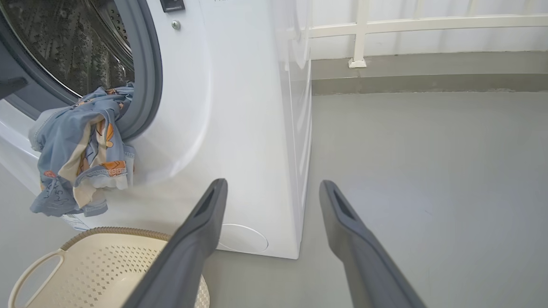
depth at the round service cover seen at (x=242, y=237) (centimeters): 40
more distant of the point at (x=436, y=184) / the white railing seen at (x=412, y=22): white railing seen at (x=412, y=22)
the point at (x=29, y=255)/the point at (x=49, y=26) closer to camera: point at (x=49, y=26)
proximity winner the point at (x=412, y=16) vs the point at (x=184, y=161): point at (x=184, y=161)
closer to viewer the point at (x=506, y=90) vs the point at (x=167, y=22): point at (x=167, y=22)
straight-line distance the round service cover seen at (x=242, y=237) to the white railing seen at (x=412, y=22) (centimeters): 90
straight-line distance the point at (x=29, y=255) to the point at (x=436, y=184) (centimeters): 99
